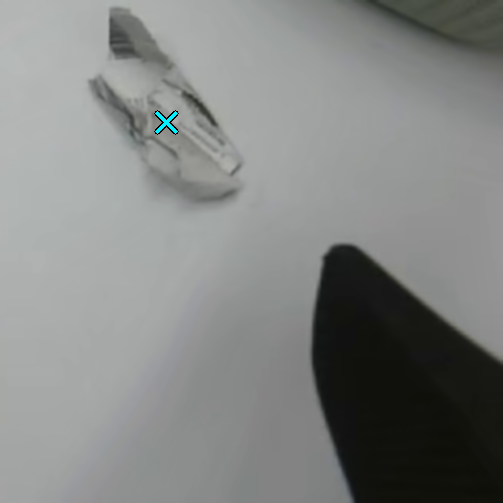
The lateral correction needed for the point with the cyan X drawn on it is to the right.
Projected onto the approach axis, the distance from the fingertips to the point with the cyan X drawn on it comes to 0.211 metres.
